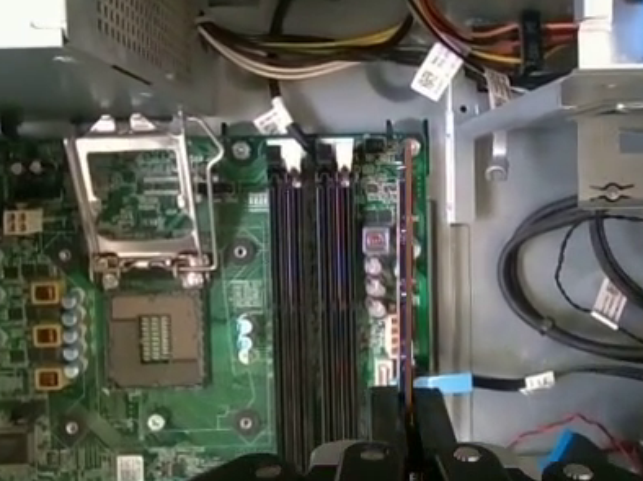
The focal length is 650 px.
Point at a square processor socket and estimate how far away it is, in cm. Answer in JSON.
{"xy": [155, 330], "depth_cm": 27.5}
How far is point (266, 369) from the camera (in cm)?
27.9
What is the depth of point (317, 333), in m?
0.273
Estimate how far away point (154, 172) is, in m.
0.273
